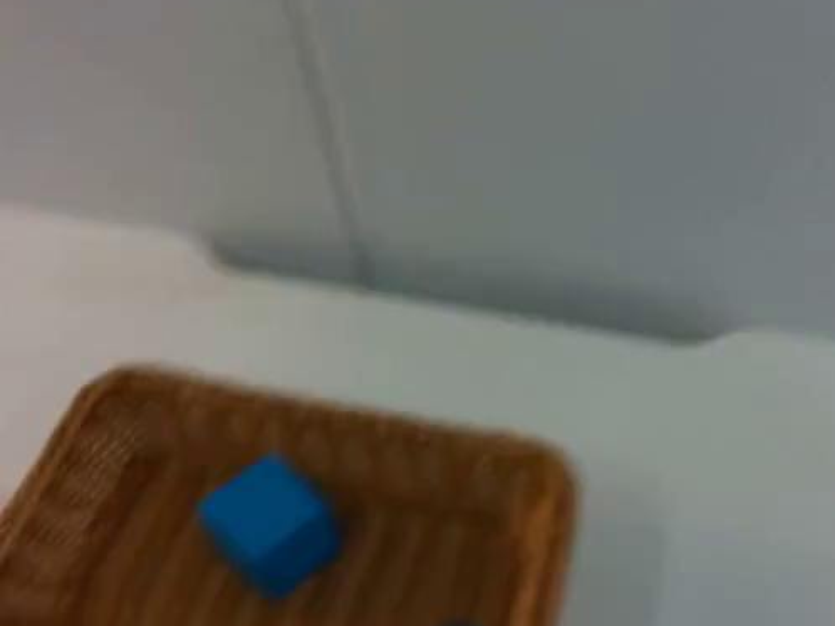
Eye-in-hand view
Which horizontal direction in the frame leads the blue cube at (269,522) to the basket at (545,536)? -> right
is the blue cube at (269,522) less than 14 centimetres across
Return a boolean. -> True
